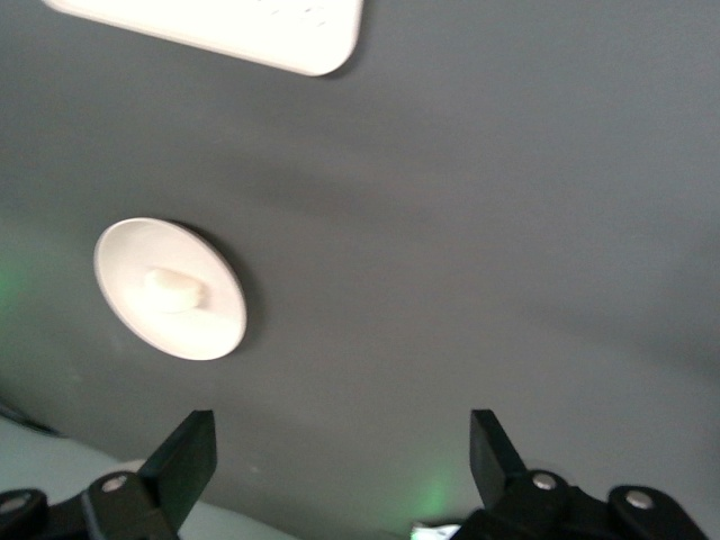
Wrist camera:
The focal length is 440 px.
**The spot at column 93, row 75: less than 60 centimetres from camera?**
Yes.

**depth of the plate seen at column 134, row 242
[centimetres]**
51.4 centimetres.

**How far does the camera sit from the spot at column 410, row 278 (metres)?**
0.445 metres.

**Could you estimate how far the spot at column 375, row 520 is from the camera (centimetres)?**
68.1 centimetres.

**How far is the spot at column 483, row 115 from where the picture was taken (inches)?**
13.8 inches.

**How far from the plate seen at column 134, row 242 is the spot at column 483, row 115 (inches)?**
16.3 inches.

